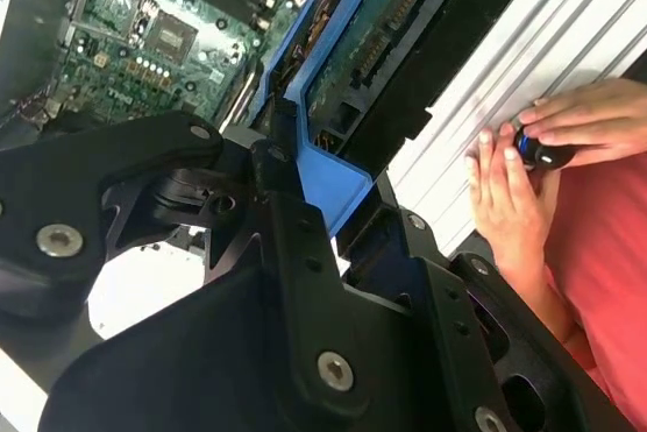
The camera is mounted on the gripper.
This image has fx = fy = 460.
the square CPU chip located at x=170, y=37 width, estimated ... 4 centimeters
